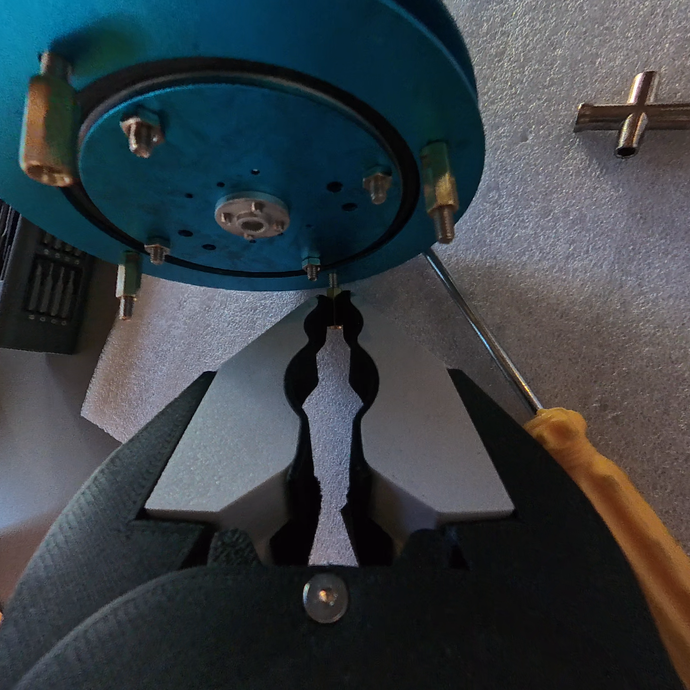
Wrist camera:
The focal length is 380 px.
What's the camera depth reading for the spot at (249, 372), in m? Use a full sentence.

The depth of the spot at (249, 372) is 0.096 meters.

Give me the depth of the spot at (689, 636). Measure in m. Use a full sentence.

Looking through the camera, the spot at (689, 636) is about 0.088 meters away.

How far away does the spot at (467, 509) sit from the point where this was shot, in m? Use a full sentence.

The spot at (467, 509) has a depth from the camera of 0.066 meters.

